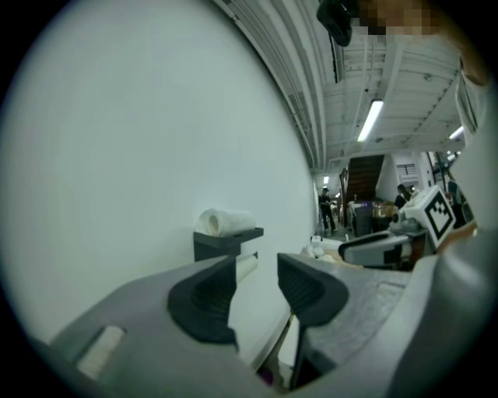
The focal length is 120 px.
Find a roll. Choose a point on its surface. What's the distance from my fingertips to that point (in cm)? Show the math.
Where the fingertips would meet: pixel (258, 251), depth ≈ 11.0 cm
Roll: pixel (215, 223), depth ≈ 22.4 cm
Ahead = object depth - fingertip depth = 22.4 - 11.0 = 11.4 cm
Right of the fingertips ≈ -7.9 cm
Down from the fingertips ≈ -0.2 cm
Total distance = sqrt(ahead^2 + right^2 + down^2) = sqrt(11.4^2 + (-7.9)^2 + (-0.2)^2) = 13.9 cm
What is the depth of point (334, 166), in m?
3.460
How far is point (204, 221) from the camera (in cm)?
23.0
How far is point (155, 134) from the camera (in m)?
0.172
